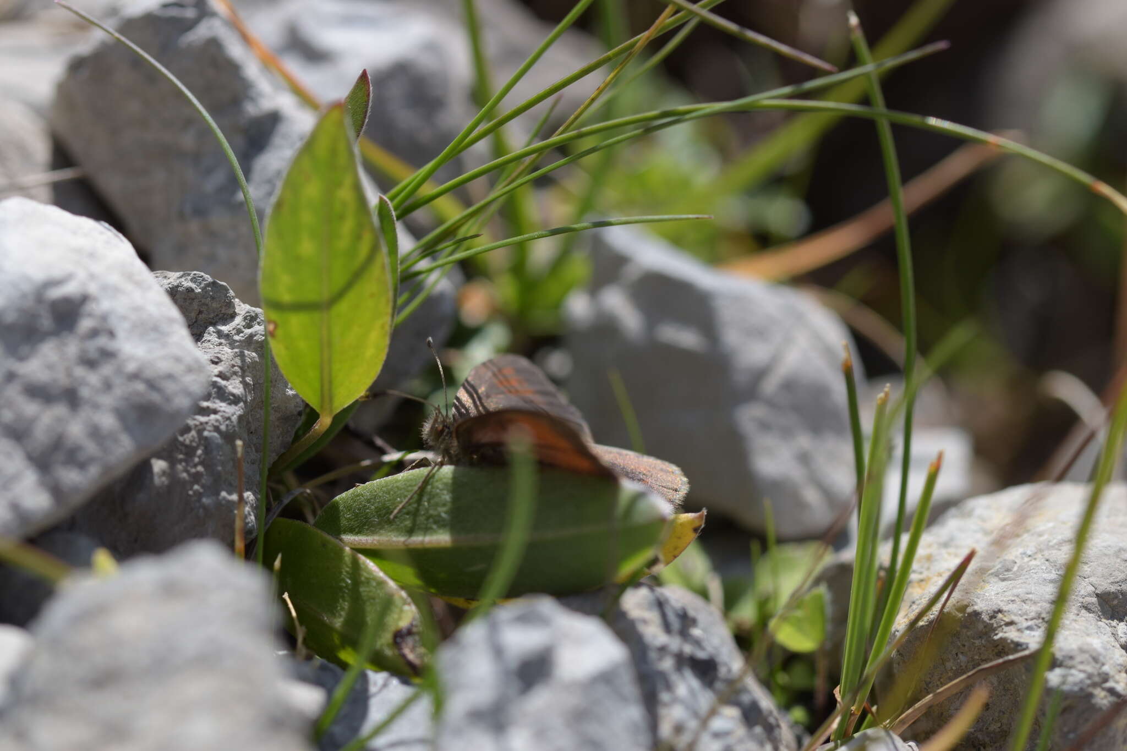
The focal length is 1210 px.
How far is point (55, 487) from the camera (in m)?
0.109
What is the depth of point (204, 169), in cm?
17.2
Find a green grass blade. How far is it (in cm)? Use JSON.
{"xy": [903, 275], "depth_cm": 14.5}
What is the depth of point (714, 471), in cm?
20.2
